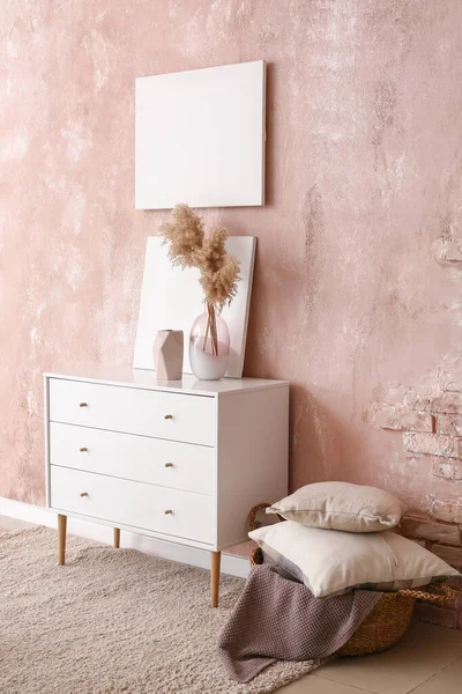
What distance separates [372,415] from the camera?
10.2ft

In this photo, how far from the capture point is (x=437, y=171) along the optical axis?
291cm

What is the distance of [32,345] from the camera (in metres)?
4.21

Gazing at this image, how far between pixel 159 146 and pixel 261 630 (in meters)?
1.92

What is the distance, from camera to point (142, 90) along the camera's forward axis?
3654mm

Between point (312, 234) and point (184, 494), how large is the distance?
101 centimetres

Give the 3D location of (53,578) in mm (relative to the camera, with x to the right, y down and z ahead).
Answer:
(-667, 871, 3420)

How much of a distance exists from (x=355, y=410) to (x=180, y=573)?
0.96 metres

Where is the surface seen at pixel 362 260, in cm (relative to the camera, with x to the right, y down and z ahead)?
(45, -29, 310)

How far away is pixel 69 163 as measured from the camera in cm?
399

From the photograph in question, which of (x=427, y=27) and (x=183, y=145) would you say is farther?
(x=183, y=145)

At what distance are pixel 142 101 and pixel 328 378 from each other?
1.38 m

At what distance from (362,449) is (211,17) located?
1.72 meters

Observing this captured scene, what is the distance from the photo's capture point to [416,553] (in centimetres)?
274

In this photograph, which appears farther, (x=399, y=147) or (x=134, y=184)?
(x=134, y=184)

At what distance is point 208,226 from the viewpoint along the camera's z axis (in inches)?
138

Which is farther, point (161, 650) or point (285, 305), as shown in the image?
point (285, 305)

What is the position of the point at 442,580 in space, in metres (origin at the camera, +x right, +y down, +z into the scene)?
(0.65, 0.71, 2.78)

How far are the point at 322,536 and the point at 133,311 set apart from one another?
144 centimetres

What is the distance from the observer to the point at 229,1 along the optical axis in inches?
134

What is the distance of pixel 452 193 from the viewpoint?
289cm
